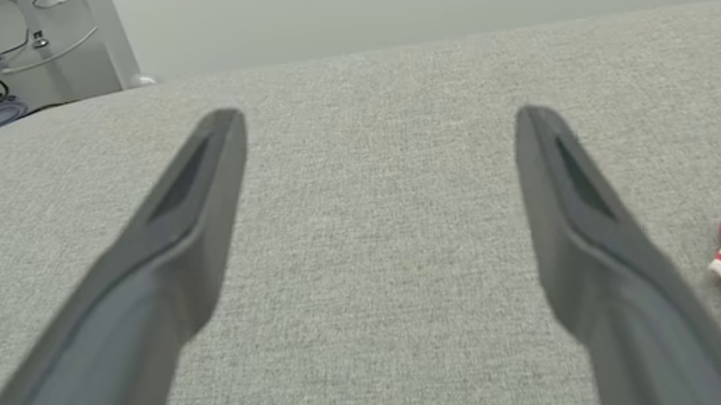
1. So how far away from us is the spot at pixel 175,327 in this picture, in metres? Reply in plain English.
The spot at pixel 175,327 has a depth from the camera of 0.081 m.
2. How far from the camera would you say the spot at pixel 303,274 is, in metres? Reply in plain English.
Looking through the camera, the spot at pixel 303,274 is about 0.299 m away.
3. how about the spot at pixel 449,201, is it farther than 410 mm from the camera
nope
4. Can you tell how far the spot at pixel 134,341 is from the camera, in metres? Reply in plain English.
From the viewpoint of this photo, the spot at pixel 134,341 is 0.072 m away.
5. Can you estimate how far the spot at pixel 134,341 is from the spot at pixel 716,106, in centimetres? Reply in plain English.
The distance separating the spot at pixel 716,106 and the spot at pixel 134,341 is roughly 32.9 cm.
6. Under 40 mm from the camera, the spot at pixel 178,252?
nope
